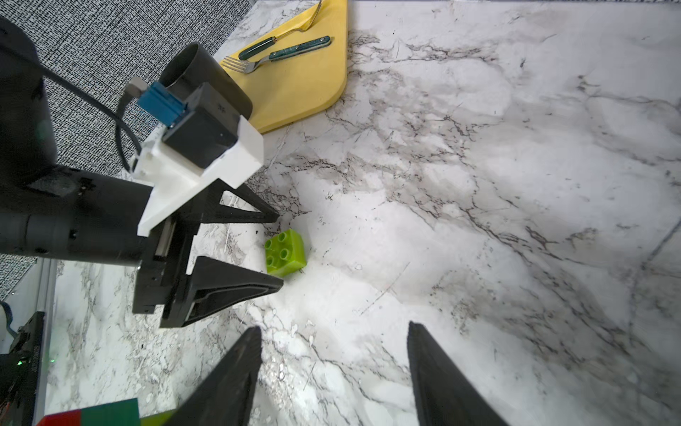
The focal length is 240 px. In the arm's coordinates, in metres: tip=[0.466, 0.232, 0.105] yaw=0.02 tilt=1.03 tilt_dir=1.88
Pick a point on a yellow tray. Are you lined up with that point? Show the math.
Yellow tray: at (296, 86)
Spot straight below the gripper: (388, 345)
Offset right in the picture ≈ -0.099 m
Offset up in the picture ≈ 0.304 m
Picture right, in the arm's axes = (cos(yaw), sin(yaw)) = (cos(0.02), sin(0.02)) = (1.000, 0.020)
Picture up, in the arm's axes = (-sin(yaw), cos(yaw)) = (-0.020, 1.000)
Move = offset right × picture right + offset up × picture up = -0.099 × (1.000, 0.020) + 0.304 × (-0.020, 1.000) = (-0.105, 0.302) m
New position = tip + move = (0.466, 0.232) + (-0.105, 0.302) = (0.361, 0.534) m
Length of the move = √((-0.105)² + 0.302²) = 0.320 m
Lined up (within 0.02 m)? 0.320 ≥ 0.02, so no
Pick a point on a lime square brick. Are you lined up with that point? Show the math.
Lime square brick: at (284, 250)
Spot straight below the gripper: (388, 345)
Offset right in the picture ≈ -0.085 m
Offset up in the picture ≈ 0.071 m
Picture right, in the arm's axes = (cos(yaw), sin(yaw)) = (cos(0.02), sin(0.02)) = (1.000, 0.020)
Picture up, in the arm's axes = (-sin(yaw), cos(yaw)) = (-0.020, 1.000)
Move = offset right × picture right + offset up × picture up = -0.085 × (1.000, 0.020) + 0.071 × (-0.020, 1.000) = (-0.086, 0.069) m
New position = tip + move = (0.466, 0.232) + (-0.086, 0.069) = (0.380, 0.301) m
Length of the move = √((-0.086)² + 0.069²) = 0.110 m
Lined up (within 0.02 m)? 0.110 ≥ 0.02, so no
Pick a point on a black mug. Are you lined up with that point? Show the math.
Black mug: at (192, 68)
Spot straight below the gripper: (388, 345)
Offset right in the picture ≈ -0.192 m
Offset up in the picture ≈ 0.279 m
Picture right, in the arm's axes = (cos(yaw), sin(yaw)) = (cos(0.02), sin(0.02)) = (1.000, 0.020)
Picture up, in the arm's axes = (-sin(yaw), cos(yaw)) = (-0.020, 1.000)
Move = offset right × picture right + offset up × picture up = -0.192 × (1.000, 0.020) + 0.279 × (-0.020, 1.000) = (-0.198, 0.275) m
New position = tip + move = (0.466, 0.232) + (-0.198, 0.275) = (0.268, 0.507) m
Length of the move = √((-0.198)² + 0.275²) = 0.339 m
Lined up (within 0.02 m)? 0.339 ≥ 0.02, so no
